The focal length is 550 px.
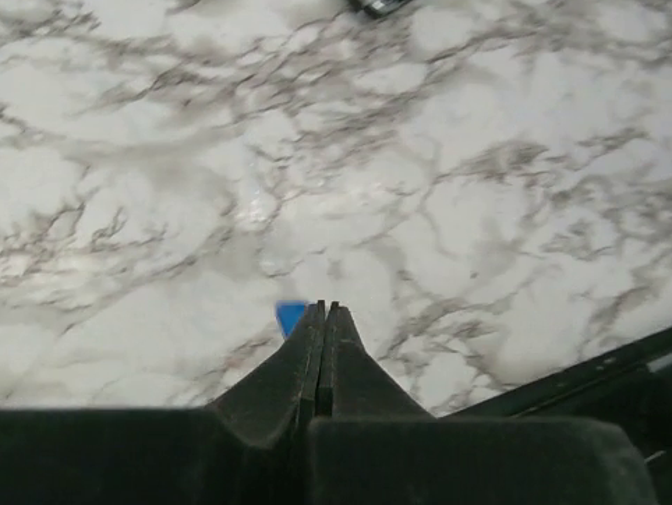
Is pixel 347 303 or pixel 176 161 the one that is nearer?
pixel 176 161

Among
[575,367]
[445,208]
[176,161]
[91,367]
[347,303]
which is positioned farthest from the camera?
[575,367]

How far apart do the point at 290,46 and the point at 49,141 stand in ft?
0.639

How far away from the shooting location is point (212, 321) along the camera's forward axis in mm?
397

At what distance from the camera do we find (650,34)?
23.59 inches

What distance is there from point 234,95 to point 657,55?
0.486m

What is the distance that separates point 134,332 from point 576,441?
38.1 centimetres

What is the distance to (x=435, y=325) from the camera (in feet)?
1.513

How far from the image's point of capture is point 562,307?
1.676ft

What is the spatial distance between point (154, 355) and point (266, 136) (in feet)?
0.600

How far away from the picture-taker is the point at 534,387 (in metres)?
0.491

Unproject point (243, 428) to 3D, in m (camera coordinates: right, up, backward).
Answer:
(-0.012, -0.023, -0.072)

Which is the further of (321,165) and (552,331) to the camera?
(552,331)

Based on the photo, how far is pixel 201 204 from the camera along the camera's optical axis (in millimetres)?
404

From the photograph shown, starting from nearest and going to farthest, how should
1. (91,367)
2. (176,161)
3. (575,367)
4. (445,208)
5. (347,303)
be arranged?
1. (91,367)
2. (176,161)
3. (347,303)
4. (445,208)
5. (575,367)

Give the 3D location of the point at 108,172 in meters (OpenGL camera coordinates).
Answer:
(-0.159, 0.056, -0.383)

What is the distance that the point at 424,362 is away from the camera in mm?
454

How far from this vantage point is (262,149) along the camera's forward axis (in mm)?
424

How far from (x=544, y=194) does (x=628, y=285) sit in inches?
5.27

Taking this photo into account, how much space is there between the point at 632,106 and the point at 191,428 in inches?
25.70

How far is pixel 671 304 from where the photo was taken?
0.563 m

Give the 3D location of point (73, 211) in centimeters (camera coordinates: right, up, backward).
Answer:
(-17.8, 2.8, -37.3)
